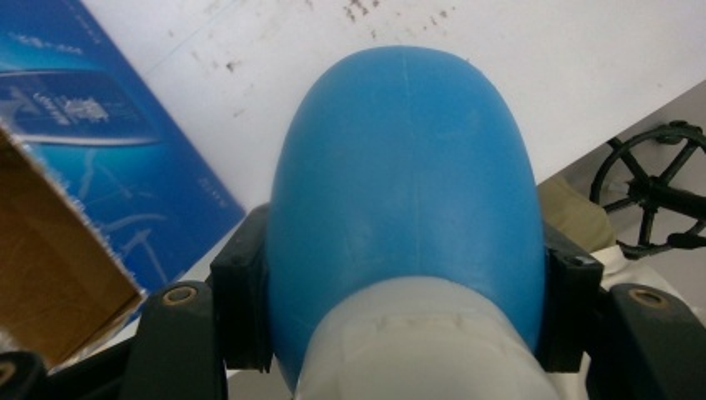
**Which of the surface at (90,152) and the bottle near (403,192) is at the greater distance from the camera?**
The surface at (90,152)

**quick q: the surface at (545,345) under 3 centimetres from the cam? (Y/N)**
N

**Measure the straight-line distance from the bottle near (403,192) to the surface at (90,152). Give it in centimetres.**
~23 centimetres

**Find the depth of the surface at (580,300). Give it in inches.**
~3 inches

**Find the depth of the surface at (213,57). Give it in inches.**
~13 inches

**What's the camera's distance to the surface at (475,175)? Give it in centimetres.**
~8 centimetres

